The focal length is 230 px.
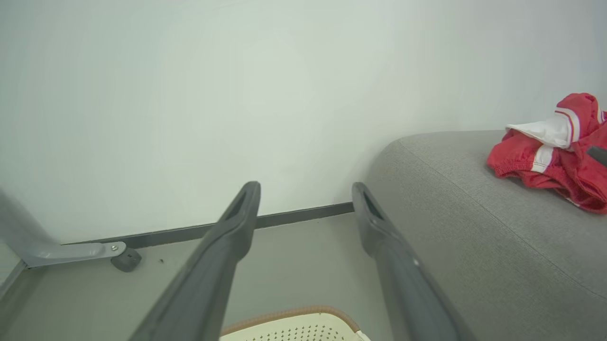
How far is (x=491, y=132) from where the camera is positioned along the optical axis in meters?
0.669

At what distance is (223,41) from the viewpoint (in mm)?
431

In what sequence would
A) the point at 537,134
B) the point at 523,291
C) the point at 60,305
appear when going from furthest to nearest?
the point at 60,305 > the point at 537,134 > the point at 523,291

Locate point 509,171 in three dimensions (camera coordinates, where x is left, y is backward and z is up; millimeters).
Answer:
(-387, -425, 16)

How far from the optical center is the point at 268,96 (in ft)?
1.700

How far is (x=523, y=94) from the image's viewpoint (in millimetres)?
760

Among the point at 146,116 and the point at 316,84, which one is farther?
the point at 316,84

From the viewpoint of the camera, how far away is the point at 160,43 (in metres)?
0.402

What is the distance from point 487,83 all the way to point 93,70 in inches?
38.95

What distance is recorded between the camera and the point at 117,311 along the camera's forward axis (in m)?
0.492

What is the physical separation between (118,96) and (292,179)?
1.435ft

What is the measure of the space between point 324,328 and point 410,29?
674 mm

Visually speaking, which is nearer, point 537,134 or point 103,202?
point 537,134

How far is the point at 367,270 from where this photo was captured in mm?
654

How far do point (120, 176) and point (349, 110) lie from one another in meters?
0.571

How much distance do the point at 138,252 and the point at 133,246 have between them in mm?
21

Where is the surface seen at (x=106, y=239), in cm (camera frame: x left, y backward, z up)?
(52.6, -58.9, -15.7)

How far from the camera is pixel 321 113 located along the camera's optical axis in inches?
22.90

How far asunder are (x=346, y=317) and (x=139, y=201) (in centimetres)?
54.6

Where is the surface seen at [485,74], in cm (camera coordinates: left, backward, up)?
(-54.0, -66.7, 31.8)

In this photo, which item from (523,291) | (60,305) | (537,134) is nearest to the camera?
(523,291)

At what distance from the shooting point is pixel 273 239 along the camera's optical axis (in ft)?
2.330

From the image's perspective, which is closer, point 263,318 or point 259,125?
point 263,318
